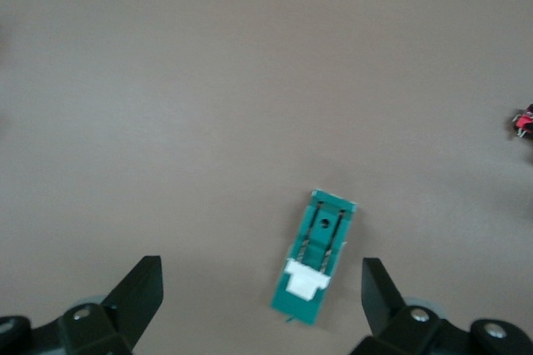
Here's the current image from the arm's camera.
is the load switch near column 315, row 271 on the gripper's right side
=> yes
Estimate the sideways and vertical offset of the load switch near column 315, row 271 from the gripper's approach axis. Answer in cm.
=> right 3.9 centimeters, down 6.0 centimeters
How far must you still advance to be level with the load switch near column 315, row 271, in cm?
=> 13.5 centimeters
